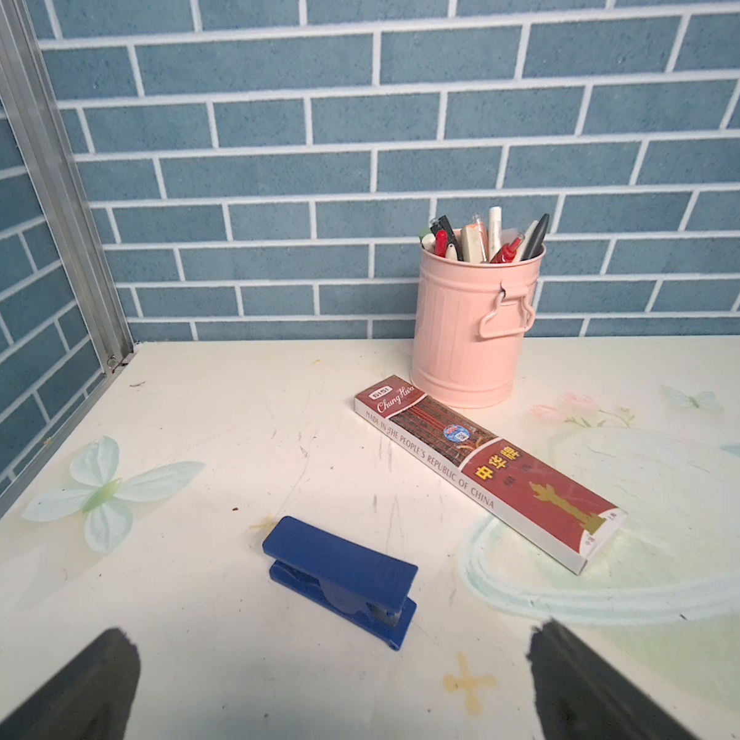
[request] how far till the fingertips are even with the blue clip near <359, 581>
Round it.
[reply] Approx. 8 centimeters.
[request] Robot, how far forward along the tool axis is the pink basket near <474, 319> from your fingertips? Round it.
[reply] 24 centimeters forward.
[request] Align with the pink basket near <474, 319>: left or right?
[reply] Hmm, right.
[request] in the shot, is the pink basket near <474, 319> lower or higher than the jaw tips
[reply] The pink basket near <474, 319> is higher in the shot.
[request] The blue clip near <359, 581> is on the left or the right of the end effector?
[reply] For the blue clip near <359, 581>, it's right.
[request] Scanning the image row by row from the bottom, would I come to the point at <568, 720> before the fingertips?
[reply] Yes.
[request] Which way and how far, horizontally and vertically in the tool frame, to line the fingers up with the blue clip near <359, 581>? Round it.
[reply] Go 1 centimeter right and 8 centimeters down.
